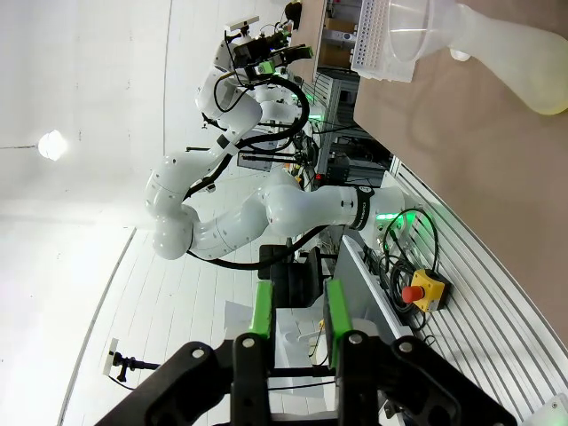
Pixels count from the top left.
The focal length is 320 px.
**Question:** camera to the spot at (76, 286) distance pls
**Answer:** 256.1 cm, roughly.

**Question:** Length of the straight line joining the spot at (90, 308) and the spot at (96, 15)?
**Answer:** roughly 379.4 cm

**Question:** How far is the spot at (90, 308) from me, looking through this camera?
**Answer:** About 239.6 cm.

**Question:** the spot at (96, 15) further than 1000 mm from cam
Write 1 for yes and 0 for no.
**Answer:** 1

